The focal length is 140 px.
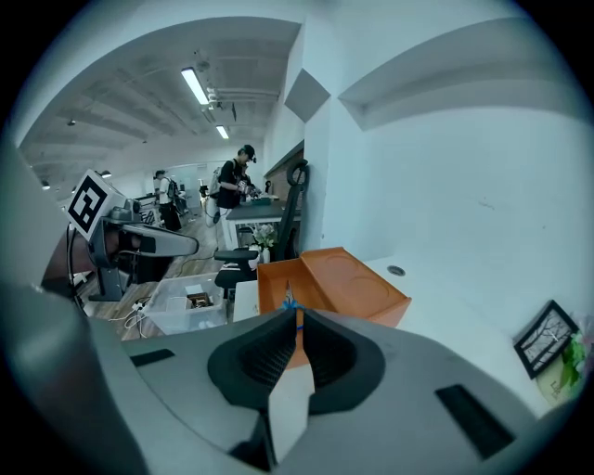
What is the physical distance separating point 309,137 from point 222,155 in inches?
212.21

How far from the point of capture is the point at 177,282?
3.550ft

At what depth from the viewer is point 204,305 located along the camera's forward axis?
1.071 meters

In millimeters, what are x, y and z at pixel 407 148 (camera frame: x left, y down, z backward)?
(-443, -361, -424)

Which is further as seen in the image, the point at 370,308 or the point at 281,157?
the point at 281,157

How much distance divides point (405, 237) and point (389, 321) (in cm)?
43.4

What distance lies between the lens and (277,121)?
231.6cm

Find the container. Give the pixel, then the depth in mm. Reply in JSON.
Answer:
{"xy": [348, 283], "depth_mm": 285}

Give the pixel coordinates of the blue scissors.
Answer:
(290, 305)

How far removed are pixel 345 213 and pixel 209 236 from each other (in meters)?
3.299

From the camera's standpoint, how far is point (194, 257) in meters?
2.080

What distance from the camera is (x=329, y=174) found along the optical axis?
682 millimetres

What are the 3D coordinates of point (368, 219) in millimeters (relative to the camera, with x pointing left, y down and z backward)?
(-375, -100, -696)

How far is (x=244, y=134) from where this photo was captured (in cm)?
452.8

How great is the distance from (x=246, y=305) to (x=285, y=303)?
0.309ft

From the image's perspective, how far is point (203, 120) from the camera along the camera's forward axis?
11.918ft

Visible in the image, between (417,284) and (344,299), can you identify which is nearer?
(344,299)

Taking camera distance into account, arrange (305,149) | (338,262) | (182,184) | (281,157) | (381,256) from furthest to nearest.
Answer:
(182,184) > (281,157) > (305,149) > (381,256) > (338,262)

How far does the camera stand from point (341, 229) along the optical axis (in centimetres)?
81.5
